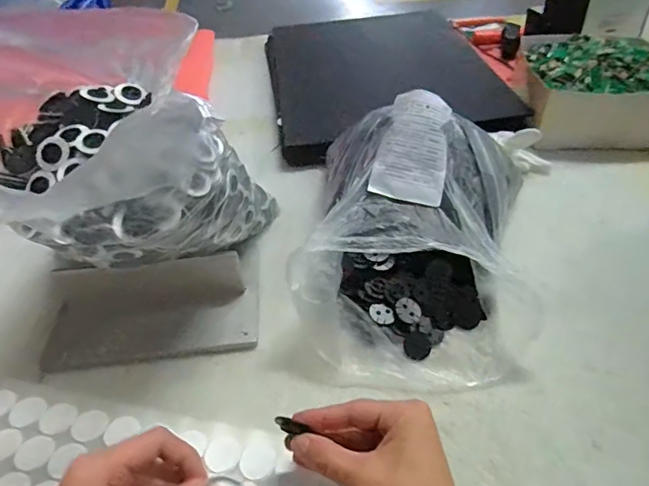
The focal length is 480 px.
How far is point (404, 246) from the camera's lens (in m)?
0.409

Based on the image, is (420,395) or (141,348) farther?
(141,348)

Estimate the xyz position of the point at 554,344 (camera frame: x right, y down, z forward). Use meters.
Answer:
(0.214, 0.094, 0.435)

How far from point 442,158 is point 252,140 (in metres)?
0.352

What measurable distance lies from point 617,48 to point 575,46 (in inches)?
2.35

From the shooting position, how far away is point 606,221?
0.555 meters

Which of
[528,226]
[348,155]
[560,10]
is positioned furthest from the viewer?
[560,10]

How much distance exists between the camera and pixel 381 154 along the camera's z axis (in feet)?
1.545

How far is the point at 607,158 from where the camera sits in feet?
2.144

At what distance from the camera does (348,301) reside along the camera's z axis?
1.551 feet

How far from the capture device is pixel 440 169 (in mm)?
467

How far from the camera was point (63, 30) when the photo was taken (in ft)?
1.174

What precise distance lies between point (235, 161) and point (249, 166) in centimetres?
17.9

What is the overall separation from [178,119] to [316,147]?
0.330 meters

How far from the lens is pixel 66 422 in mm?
408

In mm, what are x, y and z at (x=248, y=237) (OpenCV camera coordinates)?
(-89, -6, 568)

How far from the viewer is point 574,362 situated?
42.6 cm

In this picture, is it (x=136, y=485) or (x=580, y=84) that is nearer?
(x=136, y=485)

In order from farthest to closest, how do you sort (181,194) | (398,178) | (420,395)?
(398,178), (420,395), (181,194)

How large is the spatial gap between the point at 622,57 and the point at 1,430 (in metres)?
0.847

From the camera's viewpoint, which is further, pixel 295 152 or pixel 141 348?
pixel 295 152

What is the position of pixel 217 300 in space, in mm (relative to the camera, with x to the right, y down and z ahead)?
(-109, 58, 495)

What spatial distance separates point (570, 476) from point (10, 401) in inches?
18.04
